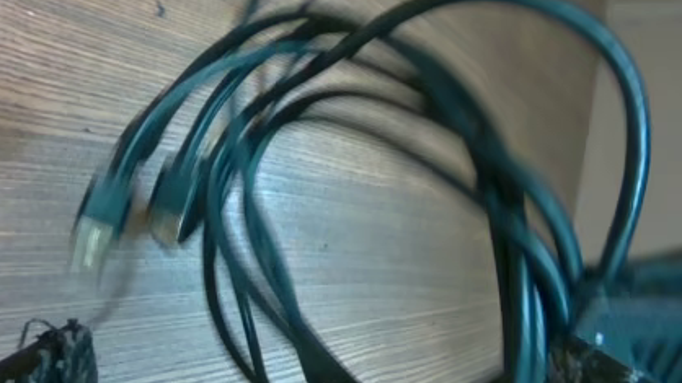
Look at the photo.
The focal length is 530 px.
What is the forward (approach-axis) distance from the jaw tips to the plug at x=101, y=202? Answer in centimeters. 15.2 centimeters
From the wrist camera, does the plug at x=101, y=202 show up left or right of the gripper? Left
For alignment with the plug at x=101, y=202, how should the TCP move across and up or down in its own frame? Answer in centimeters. 11.0 centimeters left, 5.5 centimeters down
